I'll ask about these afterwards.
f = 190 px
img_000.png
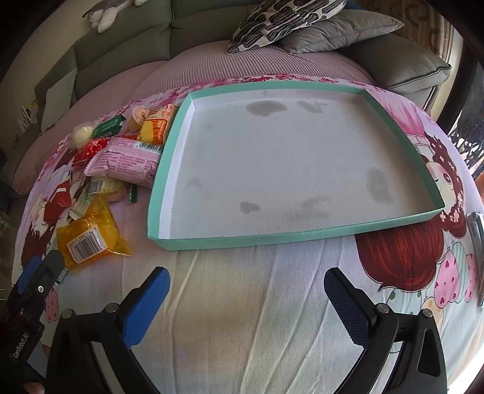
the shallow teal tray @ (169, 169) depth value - 0.174 m
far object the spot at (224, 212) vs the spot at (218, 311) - the spot at (224, 212)
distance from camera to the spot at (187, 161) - 0.196 m
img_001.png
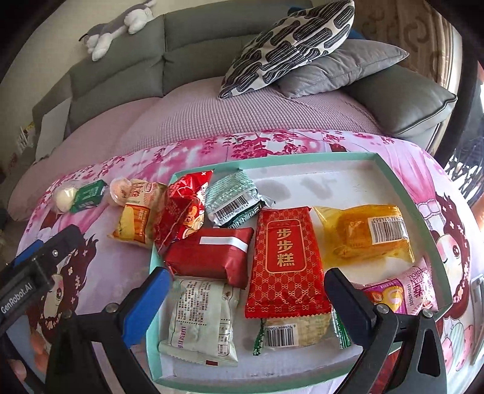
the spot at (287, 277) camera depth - 0.130 m
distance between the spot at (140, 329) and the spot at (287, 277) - 0.104 m
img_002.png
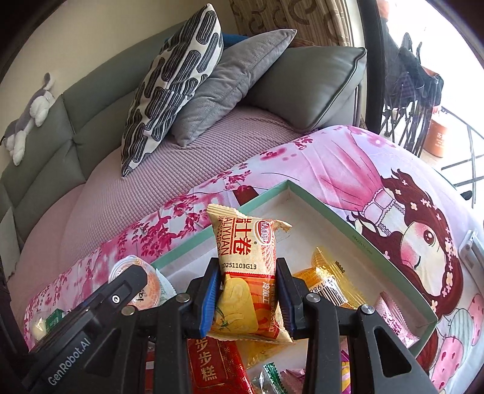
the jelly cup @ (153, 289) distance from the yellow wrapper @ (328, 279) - 0.133 m
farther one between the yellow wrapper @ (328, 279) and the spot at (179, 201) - the spot at (179, 201)
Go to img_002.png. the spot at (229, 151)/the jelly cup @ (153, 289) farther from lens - the spot at (229, 151)
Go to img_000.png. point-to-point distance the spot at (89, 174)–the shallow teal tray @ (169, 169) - 0.094 m
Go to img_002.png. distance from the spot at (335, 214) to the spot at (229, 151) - 0.246 m
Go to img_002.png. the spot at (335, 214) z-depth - 0.173 m
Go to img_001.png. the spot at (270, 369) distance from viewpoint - 0.113 m
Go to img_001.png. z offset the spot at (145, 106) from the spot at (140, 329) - 0.574 m
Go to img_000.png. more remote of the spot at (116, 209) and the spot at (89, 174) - the spot at (116, 209)
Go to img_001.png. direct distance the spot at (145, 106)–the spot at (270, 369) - 0.929 m
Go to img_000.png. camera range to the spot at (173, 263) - 0.149 m
